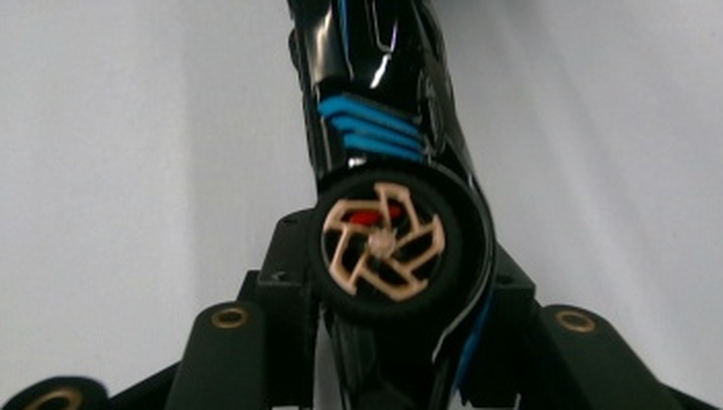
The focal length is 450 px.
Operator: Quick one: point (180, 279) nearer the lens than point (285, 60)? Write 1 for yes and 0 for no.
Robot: 1
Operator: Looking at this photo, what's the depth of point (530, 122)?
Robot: 148mm, roughly.
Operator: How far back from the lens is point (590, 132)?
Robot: The camera is 147mm from point (590, 132).
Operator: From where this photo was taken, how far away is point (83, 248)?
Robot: Its depth is about 123mm.
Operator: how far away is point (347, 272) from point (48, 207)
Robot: Looks like 110mm.
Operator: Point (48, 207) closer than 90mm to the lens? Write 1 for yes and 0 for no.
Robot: 0
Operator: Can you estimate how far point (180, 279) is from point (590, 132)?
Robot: Estimated: 133mm.
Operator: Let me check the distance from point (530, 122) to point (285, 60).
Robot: Roughly 83mm in a straight line.
